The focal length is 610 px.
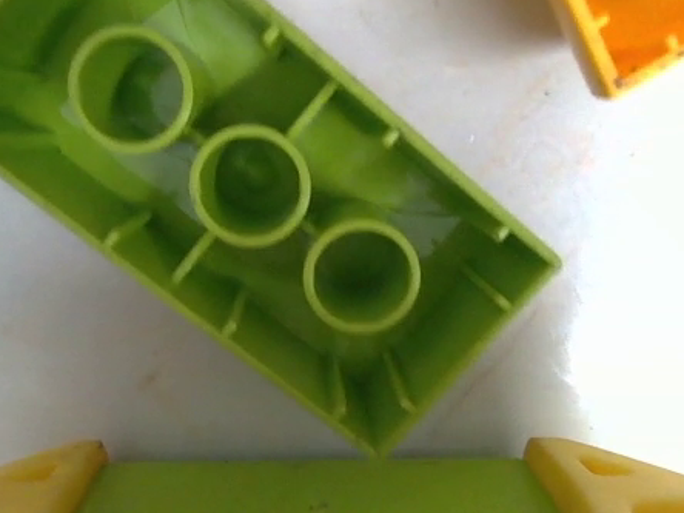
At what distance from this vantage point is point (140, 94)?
0.08m

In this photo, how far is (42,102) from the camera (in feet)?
0.25

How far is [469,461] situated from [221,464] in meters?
0.04

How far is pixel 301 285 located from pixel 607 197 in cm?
4.7

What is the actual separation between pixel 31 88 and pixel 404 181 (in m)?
0.05

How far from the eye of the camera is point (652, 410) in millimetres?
99

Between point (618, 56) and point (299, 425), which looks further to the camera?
point (299, 425)

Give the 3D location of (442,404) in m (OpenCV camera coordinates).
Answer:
(0.016, 0.023, 0.096)

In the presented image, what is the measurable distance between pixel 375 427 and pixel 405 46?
0.05 meters

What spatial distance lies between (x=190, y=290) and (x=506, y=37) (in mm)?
54

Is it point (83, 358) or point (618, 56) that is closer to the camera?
point (618, 56)

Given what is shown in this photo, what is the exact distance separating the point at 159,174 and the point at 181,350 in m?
0.03

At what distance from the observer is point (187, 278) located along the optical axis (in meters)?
0.07

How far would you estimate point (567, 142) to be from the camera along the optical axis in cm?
8.8

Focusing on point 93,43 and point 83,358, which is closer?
point 93,43

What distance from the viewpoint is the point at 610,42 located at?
0.07m

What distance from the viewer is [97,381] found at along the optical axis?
91 millimetres

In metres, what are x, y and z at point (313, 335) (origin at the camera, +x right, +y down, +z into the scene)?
(-0.004, 0.011, 0.087)

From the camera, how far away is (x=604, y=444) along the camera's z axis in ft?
0.33

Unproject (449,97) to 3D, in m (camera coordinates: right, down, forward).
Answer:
(0.015, -0.022, 0.085)

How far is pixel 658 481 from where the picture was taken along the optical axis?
3.04 inches
